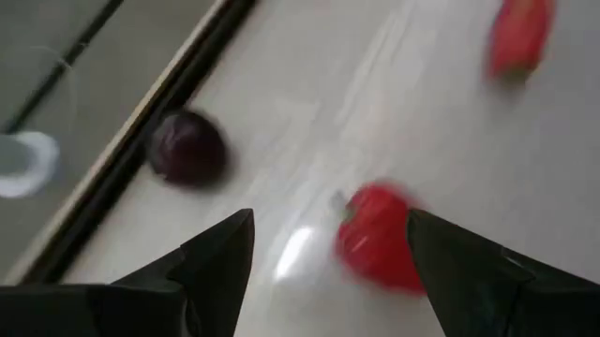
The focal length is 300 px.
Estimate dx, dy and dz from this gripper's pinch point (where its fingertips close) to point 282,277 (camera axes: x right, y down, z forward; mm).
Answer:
(-27, 67, 135)

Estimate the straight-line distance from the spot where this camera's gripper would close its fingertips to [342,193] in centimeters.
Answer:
15.5

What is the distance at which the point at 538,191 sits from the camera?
0.248 metres

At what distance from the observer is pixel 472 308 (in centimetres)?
7.1

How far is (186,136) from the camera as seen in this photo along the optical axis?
0.232 meters

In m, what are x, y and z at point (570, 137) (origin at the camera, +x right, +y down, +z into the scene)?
(0.232, -0.030, 0.260)

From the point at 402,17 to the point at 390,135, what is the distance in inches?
5.47

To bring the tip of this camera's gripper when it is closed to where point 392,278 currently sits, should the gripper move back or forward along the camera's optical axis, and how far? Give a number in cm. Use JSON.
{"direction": "forward", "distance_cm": 7.4}

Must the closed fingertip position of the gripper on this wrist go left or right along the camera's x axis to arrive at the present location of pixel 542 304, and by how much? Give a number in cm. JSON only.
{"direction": "right", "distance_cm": 3.2}

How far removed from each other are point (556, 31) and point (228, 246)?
1.247 ft

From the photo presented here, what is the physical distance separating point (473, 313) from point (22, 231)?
1.655 metres

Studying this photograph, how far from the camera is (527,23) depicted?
0.262m

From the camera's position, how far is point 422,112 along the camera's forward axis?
28.0 cm

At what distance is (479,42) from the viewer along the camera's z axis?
0.300 metres

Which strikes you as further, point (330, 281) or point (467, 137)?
point (467, 137)

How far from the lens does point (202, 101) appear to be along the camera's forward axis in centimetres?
30.6

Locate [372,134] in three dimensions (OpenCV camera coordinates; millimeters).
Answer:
(64, -34, 278)

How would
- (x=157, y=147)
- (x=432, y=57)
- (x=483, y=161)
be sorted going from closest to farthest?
(x=157, y=147)
(x=483, y=161)
(x=432, y=57)

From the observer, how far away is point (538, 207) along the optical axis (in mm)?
244

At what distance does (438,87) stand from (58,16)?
2088 millimetres

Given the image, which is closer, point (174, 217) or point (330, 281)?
point (330, 281)

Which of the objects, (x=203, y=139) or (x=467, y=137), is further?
(x=467, y=137)

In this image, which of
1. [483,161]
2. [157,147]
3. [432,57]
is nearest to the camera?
[157,147]

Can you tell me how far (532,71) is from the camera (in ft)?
0.845

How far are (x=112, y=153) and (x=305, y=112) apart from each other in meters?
0.190

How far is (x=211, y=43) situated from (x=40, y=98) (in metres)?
1.634

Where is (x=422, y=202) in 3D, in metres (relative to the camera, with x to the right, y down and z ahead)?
(0.100, 0.026, 0.254)
